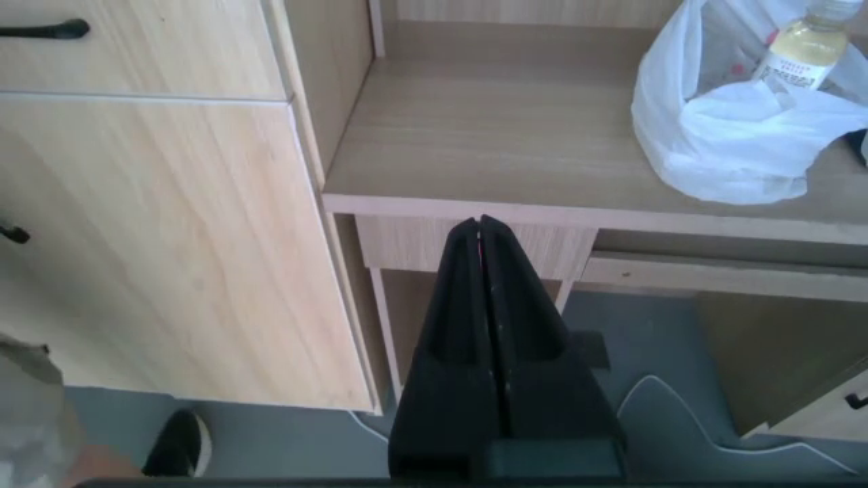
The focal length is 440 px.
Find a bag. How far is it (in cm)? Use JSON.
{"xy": [734, 134], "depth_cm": 41.2}
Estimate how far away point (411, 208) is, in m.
0.464
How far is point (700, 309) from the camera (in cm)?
110.6
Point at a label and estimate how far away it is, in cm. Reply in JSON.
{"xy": [803, 75], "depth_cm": 43.7}
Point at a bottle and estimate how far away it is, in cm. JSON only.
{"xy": [809, 46], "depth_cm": 42.7}
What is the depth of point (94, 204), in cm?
48.7
